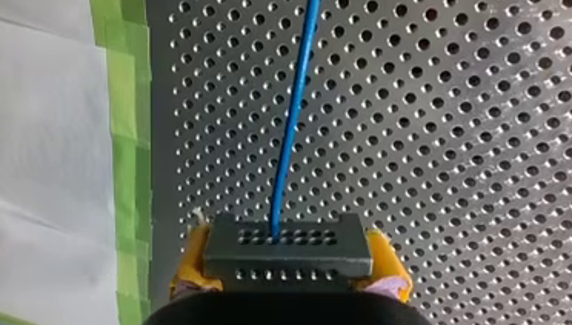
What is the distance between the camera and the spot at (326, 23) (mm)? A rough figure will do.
roughly 339 mm
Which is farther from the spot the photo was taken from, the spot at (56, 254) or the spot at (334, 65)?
the spot at (56, 254)
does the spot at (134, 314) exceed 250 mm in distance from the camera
yes
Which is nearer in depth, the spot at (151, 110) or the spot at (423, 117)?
the spot at (423, 117)
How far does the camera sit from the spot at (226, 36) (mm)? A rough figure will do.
roughly 363 mm
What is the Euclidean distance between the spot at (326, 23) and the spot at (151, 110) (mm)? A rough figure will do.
roughly 177 mm
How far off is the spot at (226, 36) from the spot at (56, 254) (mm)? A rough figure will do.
roughly 375 mm
